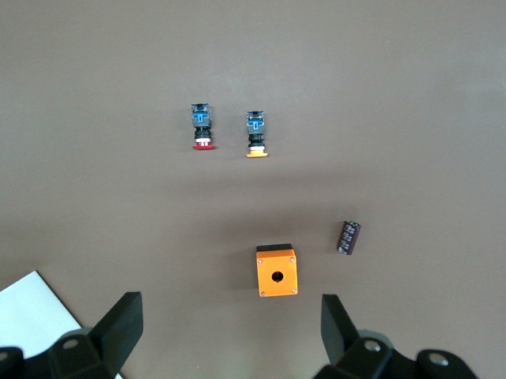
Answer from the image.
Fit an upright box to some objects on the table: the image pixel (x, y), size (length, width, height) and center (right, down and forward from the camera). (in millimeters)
- orange square box: [277, 268]; [82, 72, 64]; [45, 153, 594] mm
- black cylindrical capacitor: [347, 241]; [65, 28, 29]; [186, 92, 601] mm

